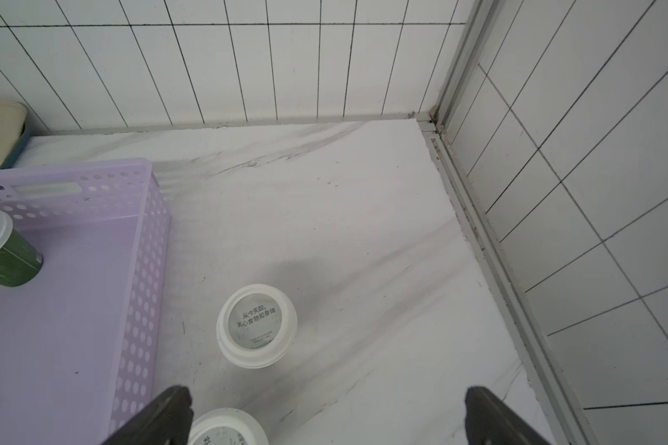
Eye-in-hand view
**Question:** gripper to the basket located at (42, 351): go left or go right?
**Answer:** Left

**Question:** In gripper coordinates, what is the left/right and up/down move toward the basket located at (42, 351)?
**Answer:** Left: 30.6 centimetres, then down: 14.8 centimetres

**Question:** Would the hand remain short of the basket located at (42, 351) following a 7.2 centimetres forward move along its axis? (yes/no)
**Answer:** Yes

